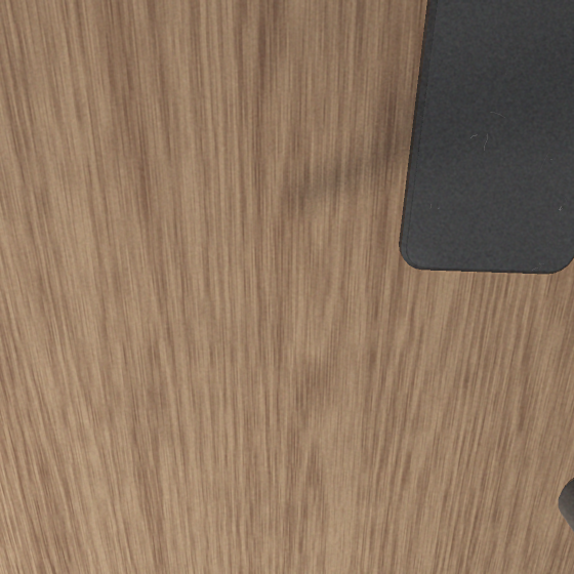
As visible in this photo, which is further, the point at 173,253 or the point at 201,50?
the point at 173,253

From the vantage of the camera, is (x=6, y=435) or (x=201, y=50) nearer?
(x=201, y=50)

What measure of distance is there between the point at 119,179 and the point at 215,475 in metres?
0.156

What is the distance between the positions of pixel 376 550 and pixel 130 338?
0.592 feet

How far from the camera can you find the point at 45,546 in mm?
262

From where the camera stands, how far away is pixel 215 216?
0.194 metres

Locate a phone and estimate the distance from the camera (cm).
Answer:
(492, 139), 17.3 cm

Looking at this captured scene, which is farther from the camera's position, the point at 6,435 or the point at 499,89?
the point at 6,435

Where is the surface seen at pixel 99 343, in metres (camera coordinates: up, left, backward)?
(-0.027, 0.088, -0.216)

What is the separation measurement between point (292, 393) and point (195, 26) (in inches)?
6.35

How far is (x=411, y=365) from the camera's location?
0.712 feet

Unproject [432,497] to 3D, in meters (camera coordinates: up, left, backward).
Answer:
(-0.112, -0.077, -0.244)

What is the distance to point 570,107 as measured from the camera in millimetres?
169

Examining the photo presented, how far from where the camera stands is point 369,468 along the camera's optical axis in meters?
0.239

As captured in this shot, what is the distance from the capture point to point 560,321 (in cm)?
20.8

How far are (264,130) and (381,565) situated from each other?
0.243 metres

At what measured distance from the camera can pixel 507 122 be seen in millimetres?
171

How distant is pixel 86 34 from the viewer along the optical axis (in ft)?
0.561
